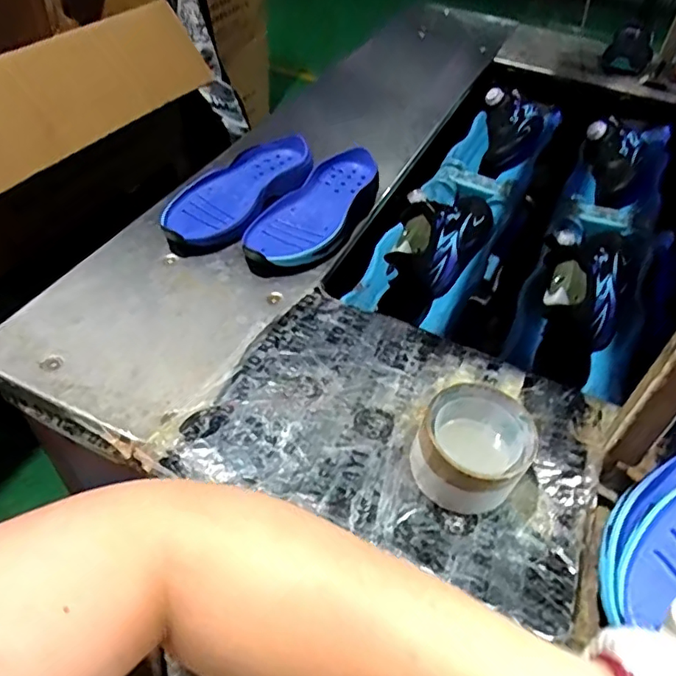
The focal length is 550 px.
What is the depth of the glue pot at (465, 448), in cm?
41.3
